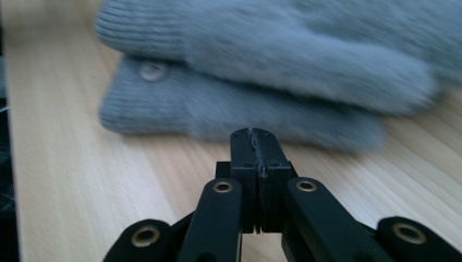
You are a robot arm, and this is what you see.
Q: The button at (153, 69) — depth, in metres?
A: 0.155 m or so.
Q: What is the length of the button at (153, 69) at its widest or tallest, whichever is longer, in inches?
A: I'd say 0.8 in.
